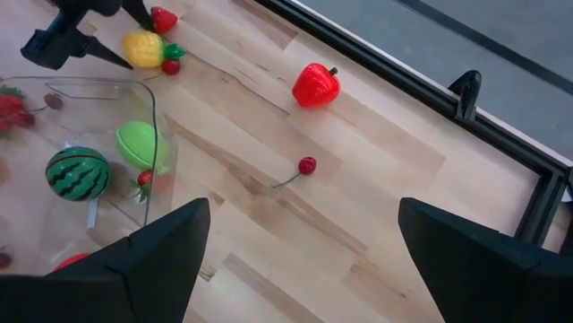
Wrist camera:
Q: I'm about to grab the red pepper-like fruit @ 317,85. How wide is it? (Unit: centimetres) A rough figure will do. Say it as you would aloud.
A: Six centimetres
Q: For the log: distance between the red pepper-like fruit @ 317,85 and the small red cherry @ 172,64? (Unit: centimetres) A rough figure will do. Say it as you would aloud.
A: Twenty-one centimetres
Q: What's the range from the camera to the red pepper-like fruit @ 317,85? (Unit: centimetres) A rough figure will do. Say it as you would aloud.
A: Thirty-seven centimetres
Q: The small red cherry @ 172,64 — depth? (Unit: centimetres) A rough figure will do. Say it as you would aloud.
A: Forty-one centimetres
